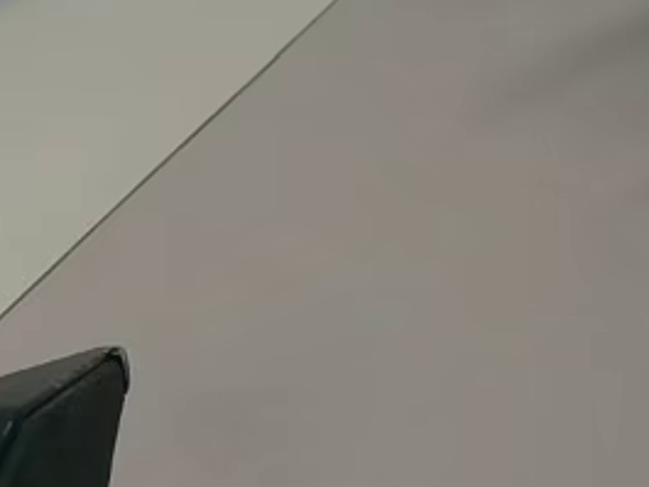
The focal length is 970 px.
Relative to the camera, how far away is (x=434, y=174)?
366mm

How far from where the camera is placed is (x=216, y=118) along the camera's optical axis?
433 mm

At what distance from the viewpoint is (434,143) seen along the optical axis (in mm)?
381

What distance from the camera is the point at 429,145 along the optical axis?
14.96 inches

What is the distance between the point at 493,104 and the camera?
394mm

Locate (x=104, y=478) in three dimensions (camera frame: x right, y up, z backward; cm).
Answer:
(-2.2, -2.3, -9.5)

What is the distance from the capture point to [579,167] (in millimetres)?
354

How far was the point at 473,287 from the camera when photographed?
0.32m

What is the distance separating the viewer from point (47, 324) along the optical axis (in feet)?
1.17

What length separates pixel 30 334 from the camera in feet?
1.17

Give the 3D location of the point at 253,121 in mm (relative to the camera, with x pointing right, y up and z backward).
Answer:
(-31, 52, -422)

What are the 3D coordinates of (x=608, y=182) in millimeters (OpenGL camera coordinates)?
(101, 22, -345)
